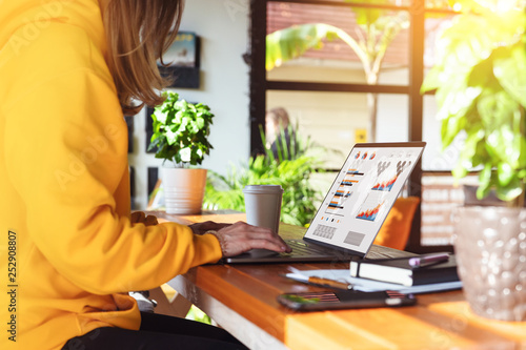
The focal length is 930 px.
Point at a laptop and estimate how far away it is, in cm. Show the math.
Pixel: (349, 207)
Edges: (225, 262), (423, 142)
Apparent span = sqrt((423 - 225)**2 + (262 - 142)**2) = 232 px
Real span ~ 36.1 cm
Distance = focal length * real span / apparent span = 930 * 36.1 / 232 = 144.7 cm
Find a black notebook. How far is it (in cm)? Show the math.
Pixel: (405, 271)
Edges: (350, 269), (457, 272)
Apparent span = sqrt((457 - 350)**2 + (272 - 269)**2) = 107 px
Real span ~ 13.3 cm
Distance = focal length * real span / apparent span = 930 * 13.3 / 107 = 115.6 cm
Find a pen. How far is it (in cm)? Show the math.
Pixel: (319, 281)
Edges: (283, 274), (351, 287)
Apparent span = sqrt((351 - 283)**2 + (287 - 274)**2) = 69 px
Real span ~ 8.7 cm
Distance = focal length * real span / apparent span = 930 * 8.7 / 69 = 117.3 cm
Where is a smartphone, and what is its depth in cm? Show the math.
Pixel: (345, 300)
Edges: (278, 301), (416, 299)
Apparent span = sqrt((416 - 278)**2 + (301 - 299)**2) = 138 px
Real span ~ 15.9 cm
Distance = focal length * real span / apparent span = 930 * 15.9 / 138 = 107.2 cm
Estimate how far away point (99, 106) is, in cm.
125.4
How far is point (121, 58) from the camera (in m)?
1.36
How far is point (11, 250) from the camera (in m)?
1.25
